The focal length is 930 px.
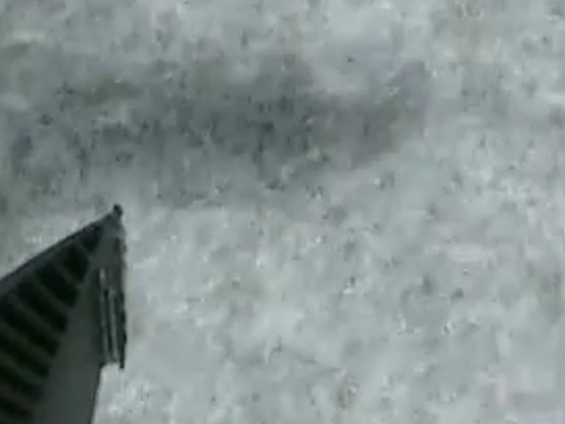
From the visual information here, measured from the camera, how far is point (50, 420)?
0.099 metres

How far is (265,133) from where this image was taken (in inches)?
6.14

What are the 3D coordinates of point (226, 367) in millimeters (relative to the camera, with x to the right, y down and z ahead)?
(-9, 25, 157)

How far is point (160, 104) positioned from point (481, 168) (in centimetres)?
5.5

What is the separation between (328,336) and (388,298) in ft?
0.039

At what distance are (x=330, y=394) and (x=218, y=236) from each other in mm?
32

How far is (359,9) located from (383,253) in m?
0.041

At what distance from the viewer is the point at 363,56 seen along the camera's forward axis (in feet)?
0.520

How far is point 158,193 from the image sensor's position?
15.3 cm

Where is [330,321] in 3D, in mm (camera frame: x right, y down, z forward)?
(8, 18, 159)

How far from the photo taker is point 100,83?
150 millimetres

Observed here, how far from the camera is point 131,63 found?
15.1 cm

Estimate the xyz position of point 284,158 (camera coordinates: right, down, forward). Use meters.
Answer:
(0.000, -0.009, 0.157)

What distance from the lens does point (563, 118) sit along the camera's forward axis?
16.5 centimetres

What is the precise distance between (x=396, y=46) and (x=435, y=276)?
0.128ft

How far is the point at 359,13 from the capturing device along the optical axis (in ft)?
0.518

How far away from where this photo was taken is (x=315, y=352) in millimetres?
159
